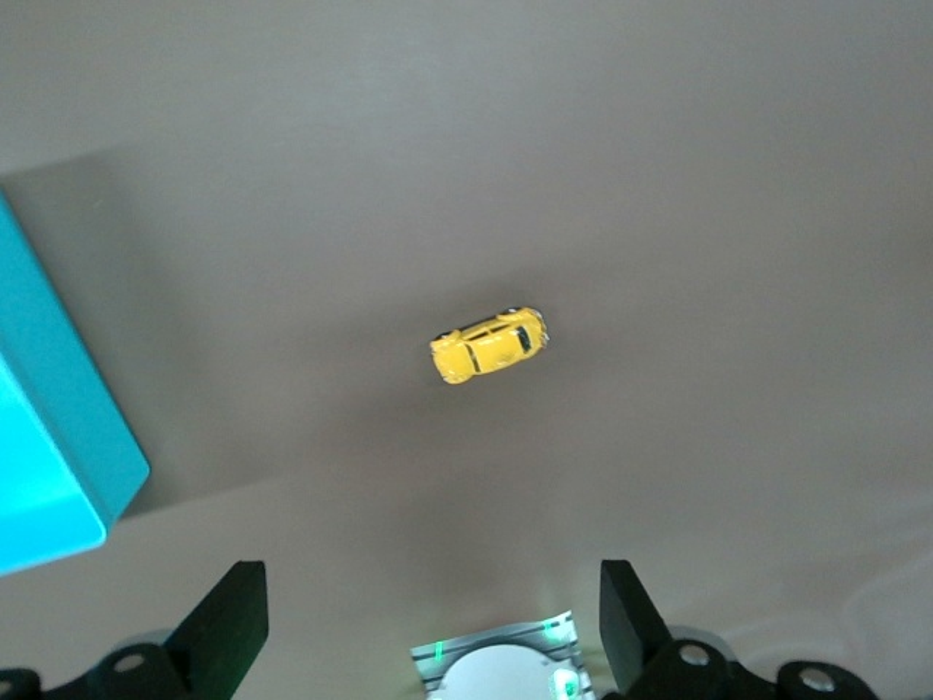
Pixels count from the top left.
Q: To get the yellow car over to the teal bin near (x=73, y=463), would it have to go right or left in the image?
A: left
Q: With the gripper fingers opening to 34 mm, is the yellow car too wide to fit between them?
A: Yes.
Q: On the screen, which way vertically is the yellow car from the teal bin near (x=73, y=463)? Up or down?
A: up
